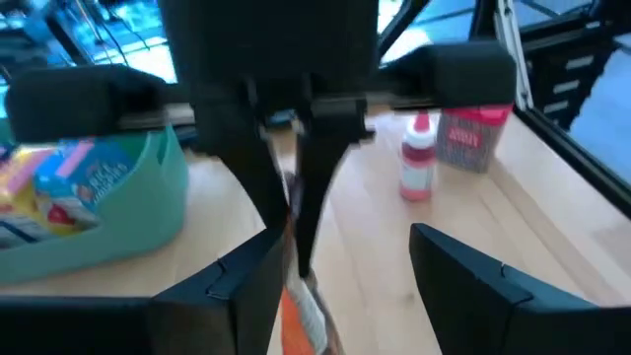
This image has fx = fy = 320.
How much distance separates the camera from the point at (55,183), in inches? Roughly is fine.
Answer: 11in.
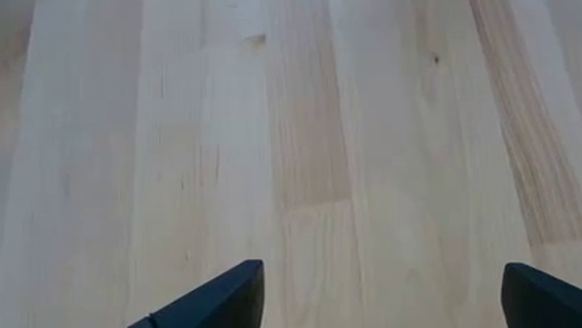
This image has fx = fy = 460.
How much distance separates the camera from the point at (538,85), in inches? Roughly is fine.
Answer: 11in.
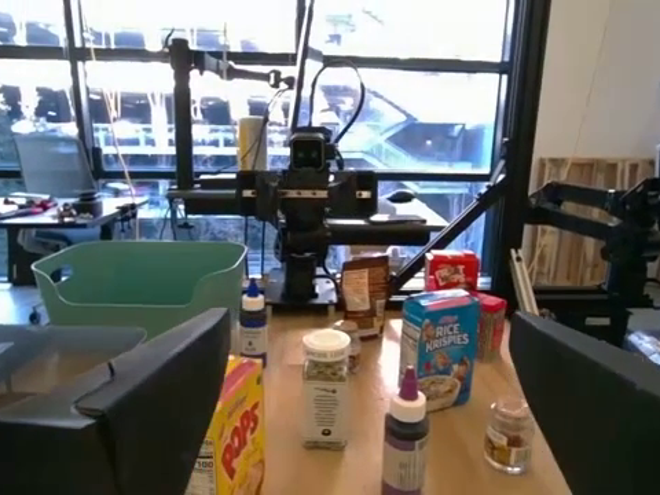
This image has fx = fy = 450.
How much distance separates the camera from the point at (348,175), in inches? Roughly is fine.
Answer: 24in.
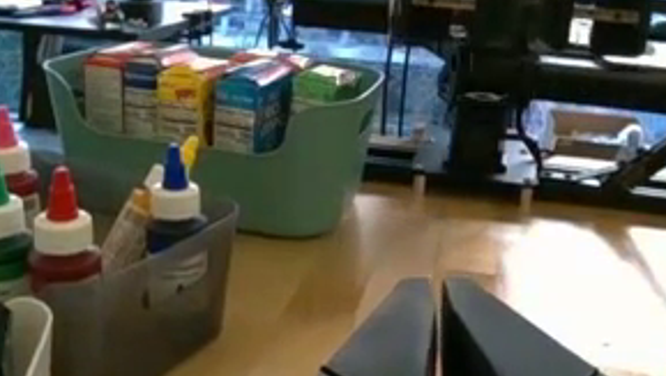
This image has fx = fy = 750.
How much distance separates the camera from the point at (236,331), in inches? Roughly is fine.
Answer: 19in.
